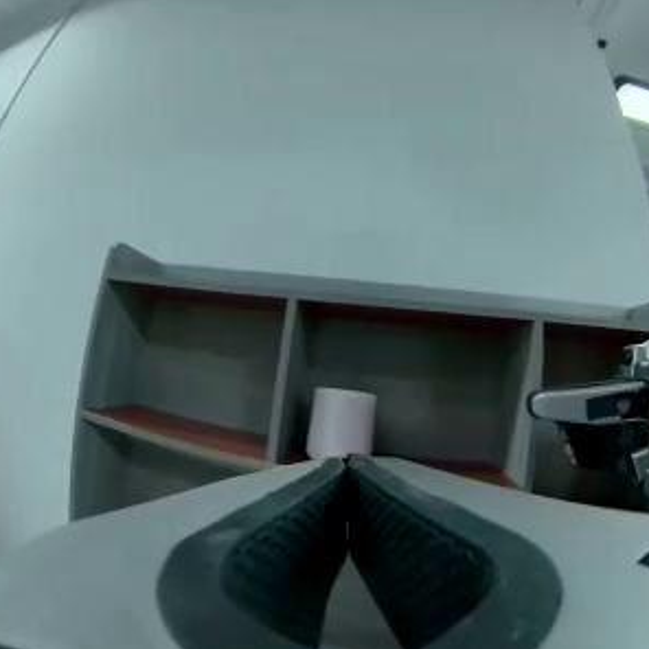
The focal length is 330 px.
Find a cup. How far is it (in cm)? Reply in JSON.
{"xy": [340, 422], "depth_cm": 38.6}
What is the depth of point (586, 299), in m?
0.501
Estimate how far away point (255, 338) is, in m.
0.538
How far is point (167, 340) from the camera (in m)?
0.555
